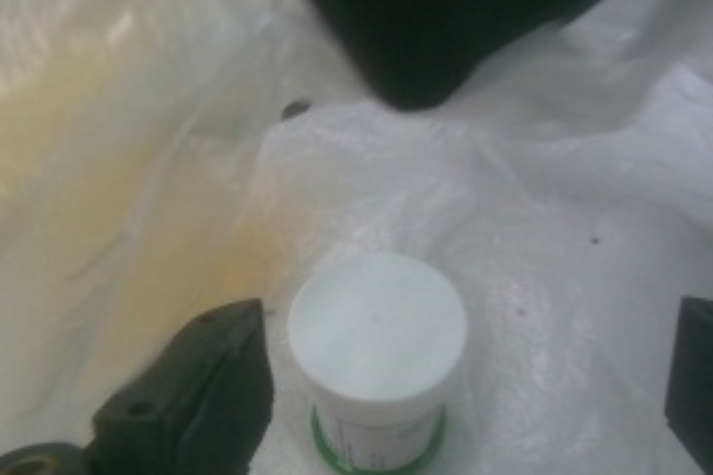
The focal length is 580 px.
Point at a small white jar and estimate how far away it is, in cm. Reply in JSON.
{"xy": [376, 344], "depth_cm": 12.2}
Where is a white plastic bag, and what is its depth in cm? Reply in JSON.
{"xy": [593, 245], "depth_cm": 21.6}
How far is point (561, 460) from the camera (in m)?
0.168
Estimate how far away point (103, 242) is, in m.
0.183
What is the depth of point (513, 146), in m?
0.241
